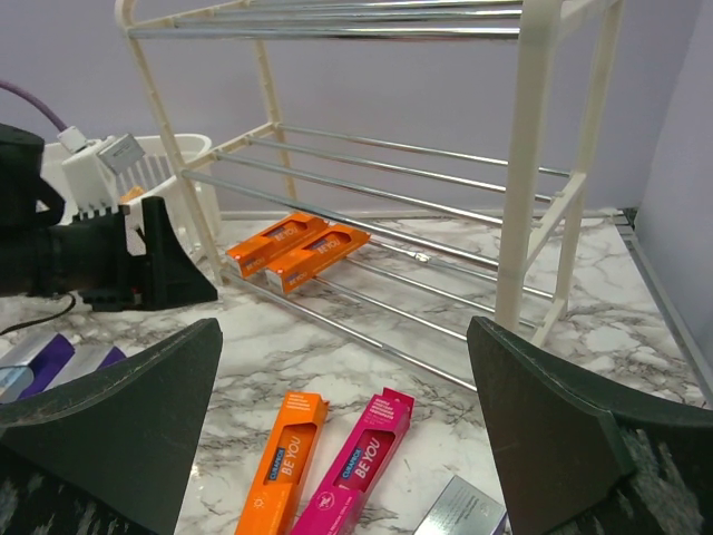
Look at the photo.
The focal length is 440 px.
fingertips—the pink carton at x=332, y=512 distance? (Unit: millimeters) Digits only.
273
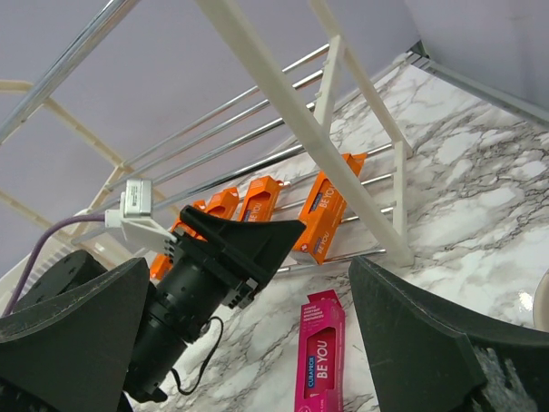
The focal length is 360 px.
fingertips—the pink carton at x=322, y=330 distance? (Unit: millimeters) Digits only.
255
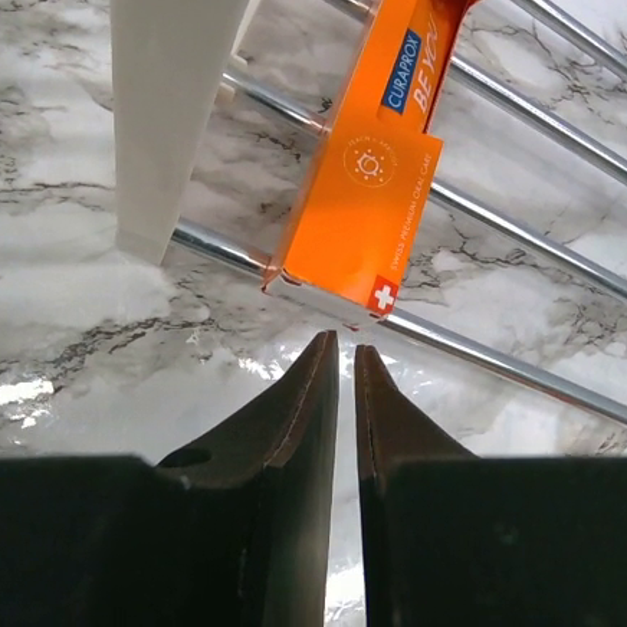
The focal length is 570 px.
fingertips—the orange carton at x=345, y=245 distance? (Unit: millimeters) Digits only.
35
